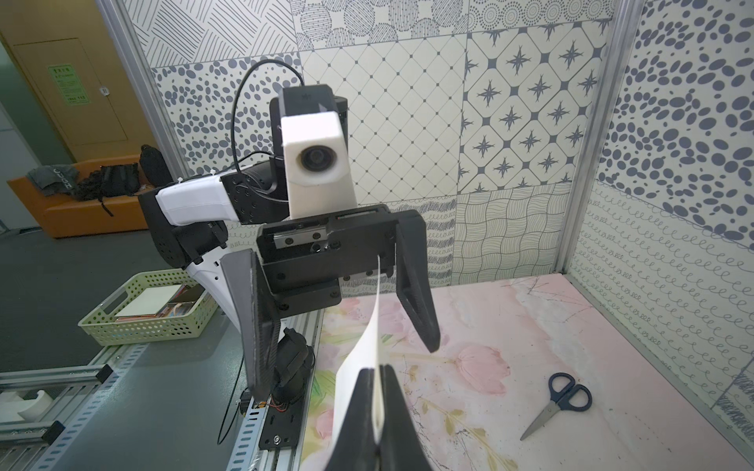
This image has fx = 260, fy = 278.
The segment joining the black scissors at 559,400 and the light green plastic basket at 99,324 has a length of 1.078 metres.
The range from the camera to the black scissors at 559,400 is 0.493 metres.
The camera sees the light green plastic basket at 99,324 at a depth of 0.683 metres.
